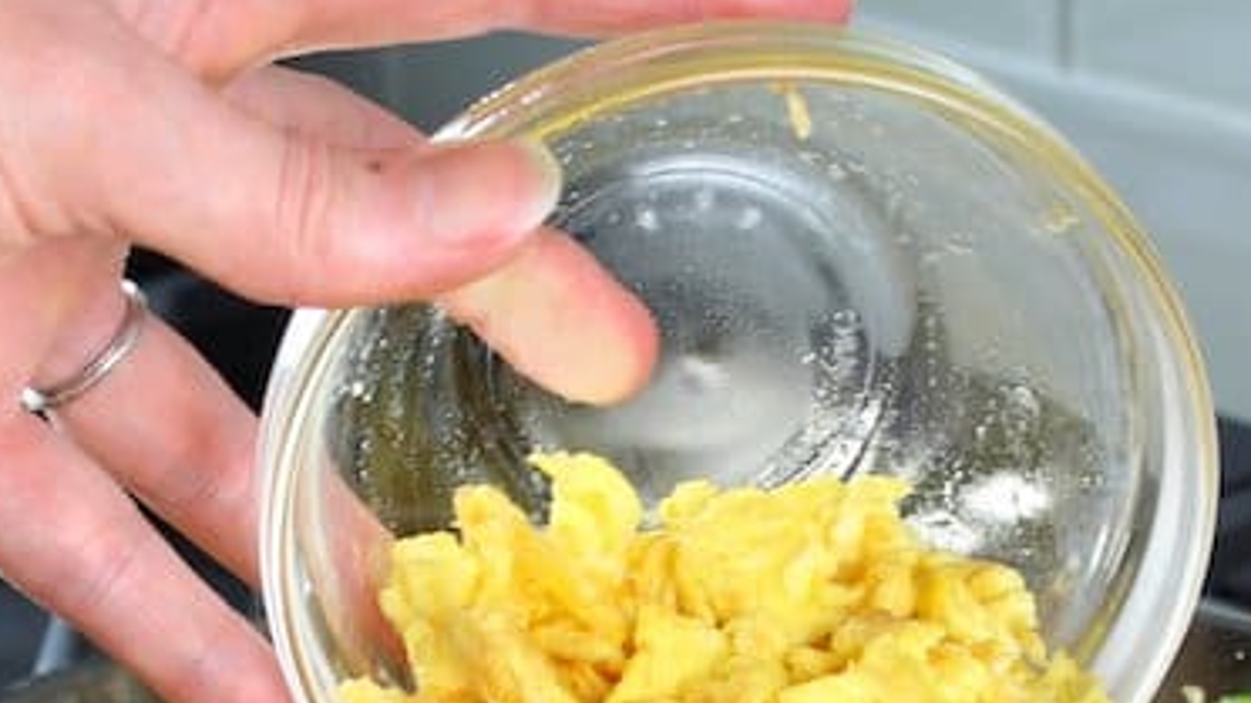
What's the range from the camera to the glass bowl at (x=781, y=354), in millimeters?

About 587 mm

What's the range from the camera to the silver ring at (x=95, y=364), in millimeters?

About 647 mm

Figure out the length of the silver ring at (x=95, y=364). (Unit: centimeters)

About 2.1 cm

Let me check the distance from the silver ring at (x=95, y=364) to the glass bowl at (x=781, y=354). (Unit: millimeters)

About 107 mm

